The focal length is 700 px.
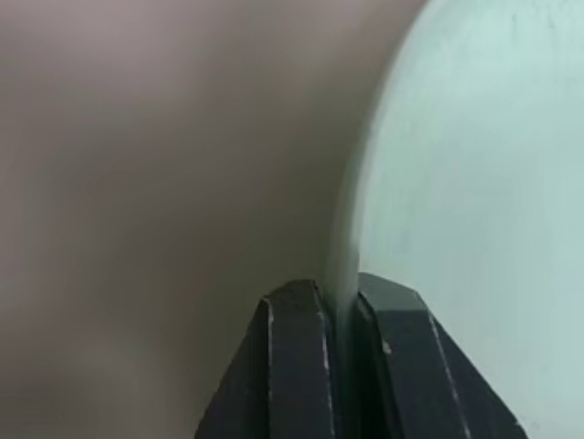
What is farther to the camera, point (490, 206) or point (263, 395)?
point (490, 206)

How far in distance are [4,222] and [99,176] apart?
0.70 inches

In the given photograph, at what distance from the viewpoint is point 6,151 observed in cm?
10.8

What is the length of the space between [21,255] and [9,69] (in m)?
0.03

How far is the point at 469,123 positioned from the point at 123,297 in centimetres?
7.5

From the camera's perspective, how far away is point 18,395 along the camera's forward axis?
0.330 feet

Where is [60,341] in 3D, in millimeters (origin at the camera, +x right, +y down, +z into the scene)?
(-36, 19, 106)

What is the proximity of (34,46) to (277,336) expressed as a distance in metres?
0.07

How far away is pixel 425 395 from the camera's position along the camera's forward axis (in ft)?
0.24

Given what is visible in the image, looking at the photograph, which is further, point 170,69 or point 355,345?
point 170,69

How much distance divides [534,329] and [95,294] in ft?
0.28

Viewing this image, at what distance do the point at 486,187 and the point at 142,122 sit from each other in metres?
0.07

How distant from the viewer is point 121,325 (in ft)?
0.37

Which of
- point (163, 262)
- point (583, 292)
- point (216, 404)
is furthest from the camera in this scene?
point (583, 292)

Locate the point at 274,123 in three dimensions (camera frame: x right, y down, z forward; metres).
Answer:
(-0.004, -0.019, 0.137)

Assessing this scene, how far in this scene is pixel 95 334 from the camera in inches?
4.28

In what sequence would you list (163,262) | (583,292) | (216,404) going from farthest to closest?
1. (583,292)
2. (163,262)
3. (216,404)

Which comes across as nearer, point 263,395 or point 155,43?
point 263,395

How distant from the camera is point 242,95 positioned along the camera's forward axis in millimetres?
134

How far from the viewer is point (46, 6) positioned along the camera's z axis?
117 millimetres

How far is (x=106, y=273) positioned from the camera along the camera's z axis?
11.2 cm

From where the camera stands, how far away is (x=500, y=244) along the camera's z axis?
0.14 m

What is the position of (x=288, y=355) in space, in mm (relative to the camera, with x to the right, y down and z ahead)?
(0, 15, 75)
